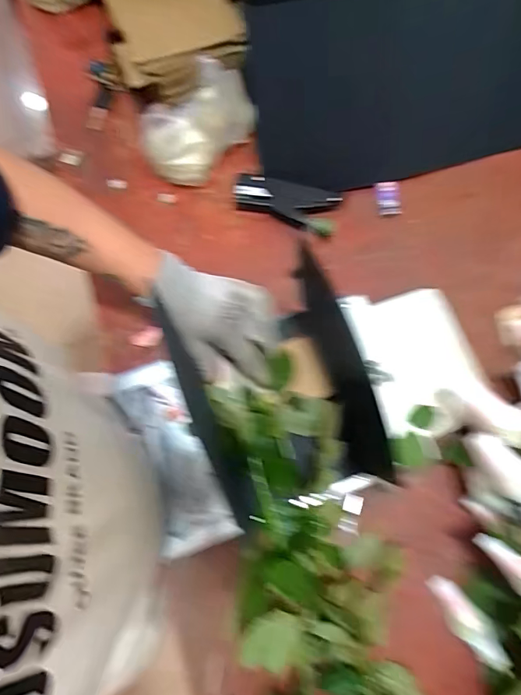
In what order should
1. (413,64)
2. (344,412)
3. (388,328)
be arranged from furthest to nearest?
1. (413,64)
2. (388,328)
3. (344,412)

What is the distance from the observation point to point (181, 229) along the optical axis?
65.1 cm

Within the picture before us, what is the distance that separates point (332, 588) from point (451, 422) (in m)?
0.23

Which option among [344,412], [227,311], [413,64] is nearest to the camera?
[227,311]

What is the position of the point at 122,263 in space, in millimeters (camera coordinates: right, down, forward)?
(-132, -80, 430)

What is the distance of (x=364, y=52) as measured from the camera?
710mm

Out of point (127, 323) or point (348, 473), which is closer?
point (348, 473)

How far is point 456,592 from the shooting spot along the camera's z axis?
1.668 ft

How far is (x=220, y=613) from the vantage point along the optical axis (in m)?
0.53

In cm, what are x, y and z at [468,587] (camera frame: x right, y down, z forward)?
(23.6, 27.4, 52.7)

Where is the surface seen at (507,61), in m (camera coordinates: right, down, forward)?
(0.417, -0.484, 0.768)

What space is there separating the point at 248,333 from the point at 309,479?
17.0 centimetres

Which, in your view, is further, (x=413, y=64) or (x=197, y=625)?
(x=413, y=64)

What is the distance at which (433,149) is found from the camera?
96.2 centimetres

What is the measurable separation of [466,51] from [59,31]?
0.67 metres

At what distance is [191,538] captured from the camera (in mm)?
522

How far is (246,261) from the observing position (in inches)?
25.40

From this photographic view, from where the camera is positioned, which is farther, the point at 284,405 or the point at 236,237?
the point at 236,237

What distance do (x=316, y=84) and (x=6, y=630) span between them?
2.791 feet

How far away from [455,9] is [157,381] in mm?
686

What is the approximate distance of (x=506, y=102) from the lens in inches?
33.38

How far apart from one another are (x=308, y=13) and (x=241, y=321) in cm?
44.1

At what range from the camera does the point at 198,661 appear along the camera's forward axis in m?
0.52
